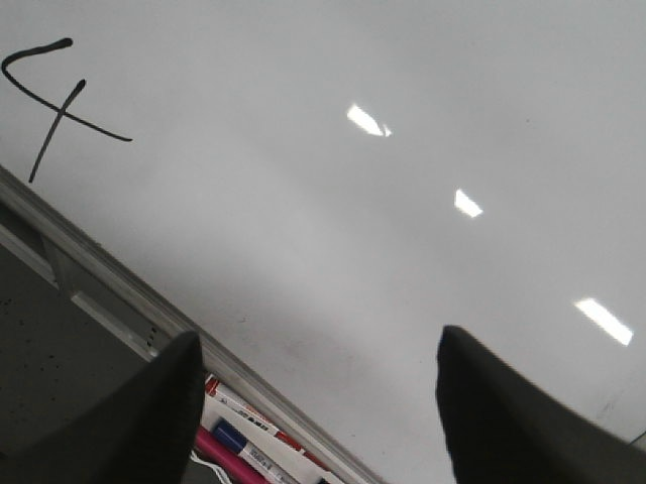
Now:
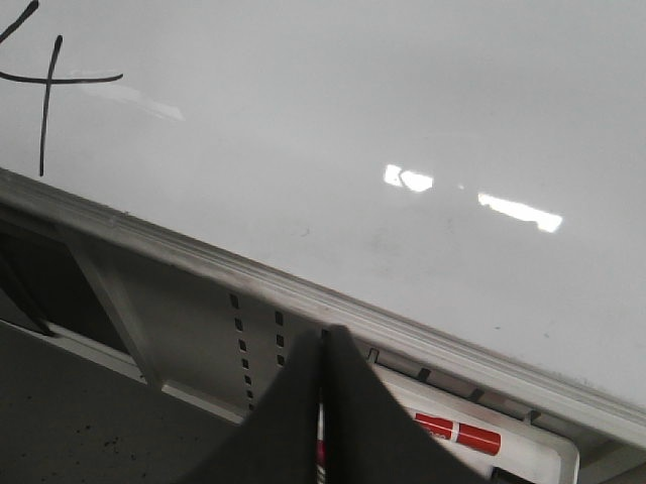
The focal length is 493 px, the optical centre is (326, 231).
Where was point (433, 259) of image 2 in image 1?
[328, 375]
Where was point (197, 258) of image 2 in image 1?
[148, 304]
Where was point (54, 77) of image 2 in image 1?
[67, 110]
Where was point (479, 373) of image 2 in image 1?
[328, 462]
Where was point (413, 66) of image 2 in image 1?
[366, 244]
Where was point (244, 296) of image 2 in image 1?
hidden
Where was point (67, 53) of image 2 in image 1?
[85, 98]
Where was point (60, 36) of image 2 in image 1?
[83, 80]
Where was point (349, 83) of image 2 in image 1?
[316, 233]
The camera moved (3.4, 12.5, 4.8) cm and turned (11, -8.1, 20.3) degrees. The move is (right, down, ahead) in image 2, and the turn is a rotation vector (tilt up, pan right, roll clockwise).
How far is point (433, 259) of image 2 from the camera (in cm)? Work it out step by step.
Same point in image 1: (328, 375)
Lens distortion: small
Without the rotation = (328, 375) rotated by (-11, 8.1, -20.3) degrees = (473, 463)
Parallax in y = 463 - 259 = 204 px
Pixels from centre = 463 - 231 = 232 px
Depth = (focal length · move down - pixels from centre · move ahead) / parallax = (493 · 12.5 - 232 · 4.8) / 204 = (6162.5 - 1113.6) / 204 = 5048.9 / 204 = 24.7 cm
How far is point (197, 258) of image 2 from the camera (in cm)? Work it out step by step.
Same point in image 1: (148, 304)
Lens distortion: small
Without the rotation = (148, 304) rotated by (-11, 8.1, -20.3) degrees = (268, 446)
Parallax in y = 446 - 258 = 188 px
Pixels from centre = 446 - 231 = 215 px
Depth = (focal length · move down - pixels from centre · move ahead) / parallax = (493 · 12.5 - 215 · 4.8) / 188 = (6162.5 - 1032) / 188 = 5130.5 / 188 = 27.3 cm
